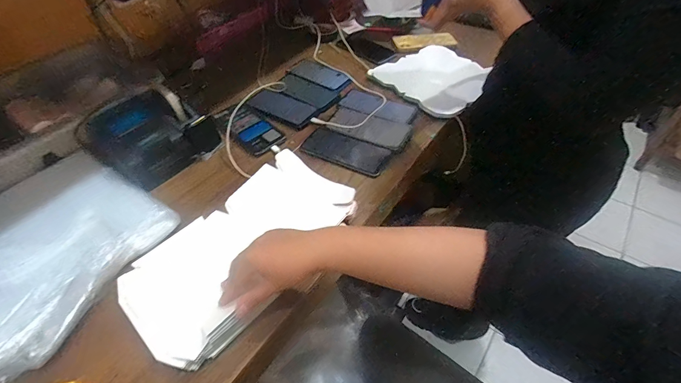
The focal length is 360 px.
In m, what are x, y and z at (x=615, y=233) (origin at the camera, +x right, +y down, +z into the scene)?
(1.105, 0.166, 1.455)

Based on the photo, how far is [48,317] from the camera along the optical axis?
419 mm

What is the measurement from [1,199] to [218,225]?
1.143 ft

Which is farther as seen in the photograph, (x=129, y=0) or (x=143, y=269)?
(x=129, y=0)

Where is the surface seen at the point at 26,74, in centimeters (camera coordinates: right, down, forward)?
(-60.5, -22.6, 66.7)

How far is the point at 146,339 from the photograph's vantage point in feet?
1.38

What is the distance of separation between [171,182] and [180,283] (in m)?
0.21

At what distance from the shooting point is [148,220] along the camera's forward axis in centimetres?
53.3

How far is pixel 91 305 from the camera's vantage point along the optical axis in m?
0.44

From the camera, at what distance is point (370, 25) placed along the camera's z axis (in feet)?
3.29

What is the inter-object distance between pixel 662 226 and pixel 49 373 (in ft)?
5.90

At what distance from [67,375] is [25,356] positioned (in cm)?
5.1

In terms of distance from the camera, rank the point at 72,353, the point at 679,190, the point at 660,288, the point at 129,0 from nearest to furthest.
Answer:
the point at 660,288 → the point at 72,353 → the point at 129,0 → the point at 679,190

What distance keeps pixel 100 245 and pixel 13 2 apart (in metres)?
0.53

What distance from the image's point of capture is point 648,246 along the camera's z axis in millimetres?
1402

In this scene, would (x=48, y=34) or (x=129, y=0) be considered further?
(x=129, y=0)

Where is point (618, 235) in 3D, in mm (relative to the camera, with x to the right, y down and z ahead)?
(1117, 175, 1456)

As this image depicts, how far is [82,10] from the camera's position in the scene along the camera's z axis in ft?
2.39

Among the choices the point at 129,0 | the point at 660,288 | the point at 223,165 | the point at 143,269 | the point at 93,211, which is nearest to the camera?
the point at 660,288

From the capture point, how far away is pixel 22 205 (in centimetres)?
54.1

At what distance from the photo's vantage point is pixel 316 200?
54.7cm

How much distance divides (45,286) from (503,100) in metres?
0.77

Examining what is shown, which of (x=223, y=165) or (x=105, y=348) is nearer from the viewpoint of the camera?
(x=105, y=348)
